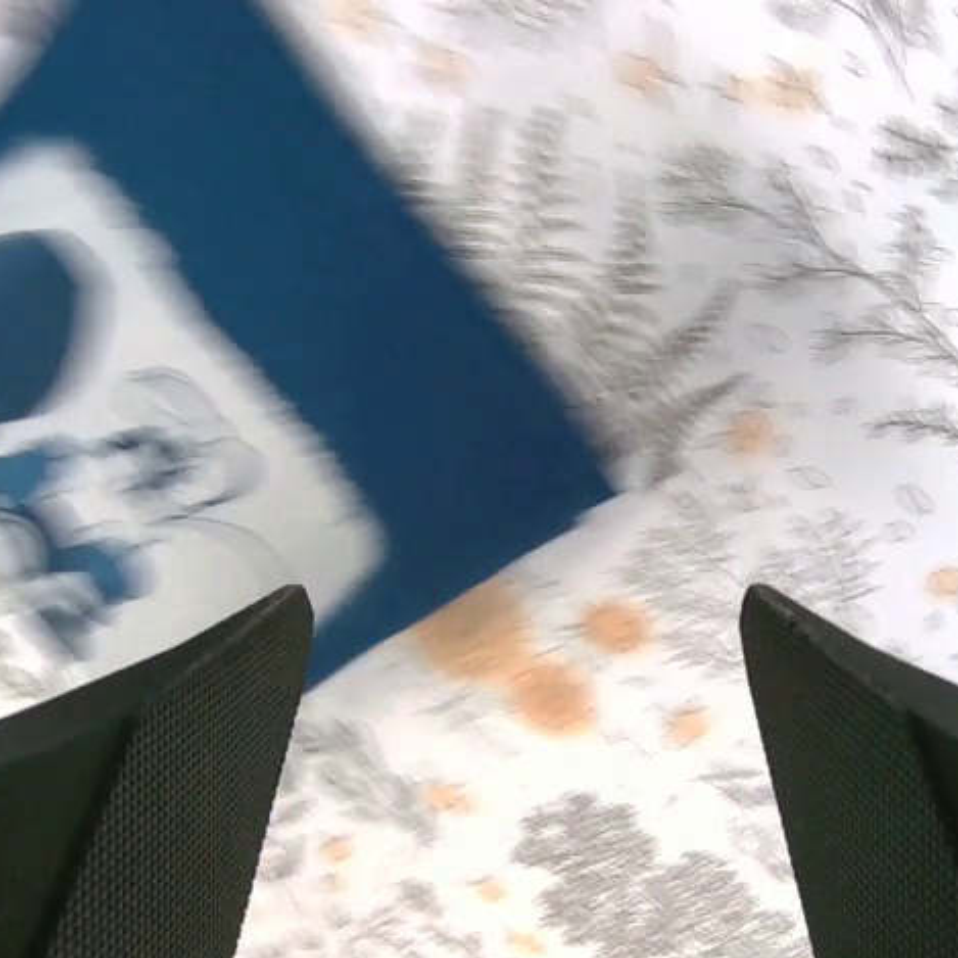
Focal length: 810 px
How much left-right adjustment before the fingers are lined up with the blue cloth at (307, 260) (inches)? Left: 2.8 in
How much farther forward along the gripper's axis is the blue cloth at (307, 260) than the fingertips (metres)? 0.143 m
